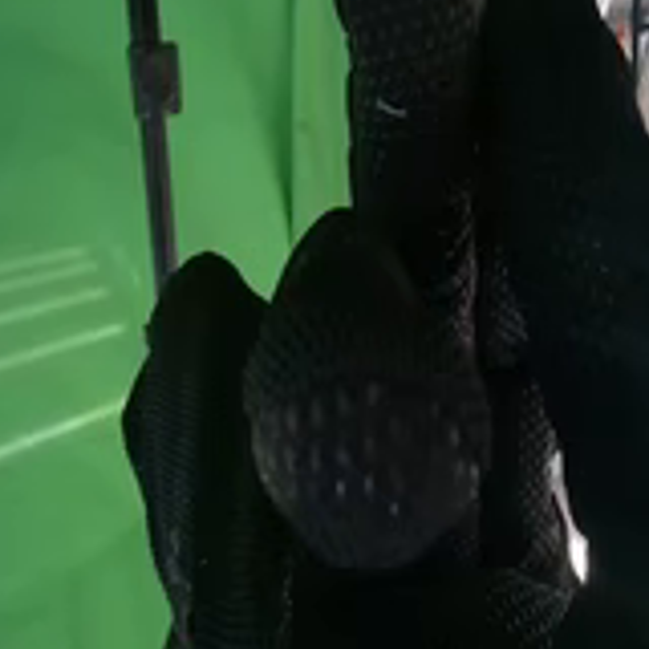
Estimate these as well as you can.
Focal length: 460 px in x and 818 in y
* **the dark upright pole at x=152, y=79 depth estimate:** 0.36 m
* **the spot at pixel x=10, y=22 depth value:** 0.98 m
* **viewer distance to the bright green cloth at x=26, y=221:** 1.04 m
* **the spot at pixel x=46, y=350 depth (from camera):** 1.08 m
* **distance camera to the spot at pixel x=50, y=123:** 1.04 m
* **the spot at pixel x=10, y=358 observed depth:** 1.05 m
* **true distance the spot at pixel x=10, y=22 to the dark upright pole at x=152, y=79:** 0.84 m
* **the spot at pixel x=168, y=34 observed depth:** 1.09 m
